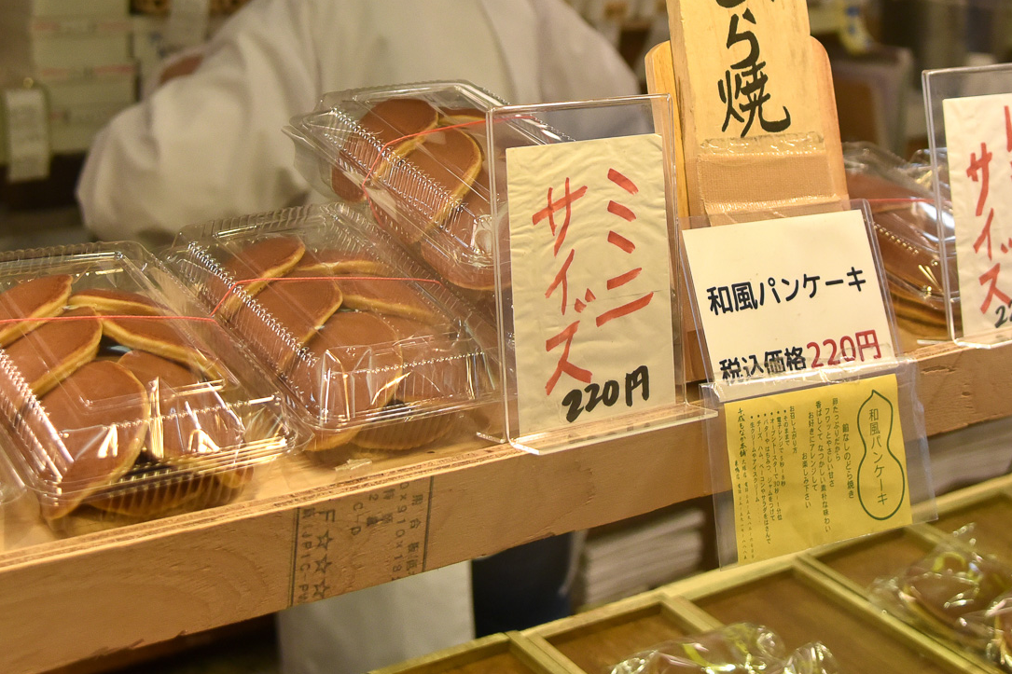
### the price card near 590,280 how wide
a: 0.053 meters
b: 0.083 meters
b

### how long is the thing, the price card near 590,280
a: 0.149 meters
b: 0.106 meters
a

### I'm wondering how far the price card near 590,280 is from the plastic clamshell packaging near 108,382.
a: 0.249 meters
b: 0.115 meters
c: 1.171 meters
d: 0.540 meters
a

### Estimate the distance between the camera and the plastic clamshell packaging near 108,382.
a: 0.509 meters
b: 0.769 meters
b

